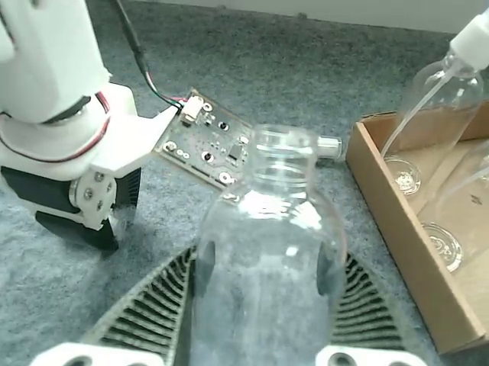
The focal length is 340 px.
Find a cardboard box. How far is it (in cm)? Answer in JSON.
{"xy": [452, 300], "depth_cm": 17.7}
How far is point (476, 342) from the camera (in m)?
0.170
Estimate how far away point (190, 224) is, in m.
0.243
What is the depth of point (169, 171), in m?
0.271
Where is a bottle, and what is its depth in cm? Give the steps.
Position in the image: (442, 101)
Edges: (413, 81), (472, 119)
Size in the image = sqrt((472 - 413)**2 + (119 - 81)**2) = 70 px
Physical size ~ 4.0 cm
Distance = focal length * physical size / size in the image = 340 * 4.0 / 70 = 19.4 cm
